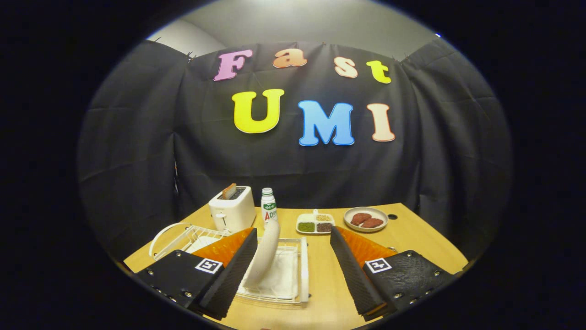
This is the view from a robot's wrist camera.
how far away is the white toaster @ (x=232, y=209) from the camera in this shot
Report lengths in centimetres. Roughly 42.6 cm.
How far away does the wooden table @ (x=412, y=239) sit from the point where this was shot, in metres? The depth is 0.367 m.
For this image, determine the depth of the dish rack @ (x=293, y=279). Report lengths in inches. The depth is 11.0 in.
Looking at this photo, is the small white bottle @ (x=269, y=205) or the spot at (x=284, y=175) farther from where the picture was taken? The spot at (x=284, y=175) is the farther one.
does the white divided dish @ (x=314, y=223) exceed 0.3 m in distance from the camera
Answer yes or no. Yes
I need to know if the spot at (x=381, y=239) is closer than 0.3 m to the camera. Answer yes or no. No
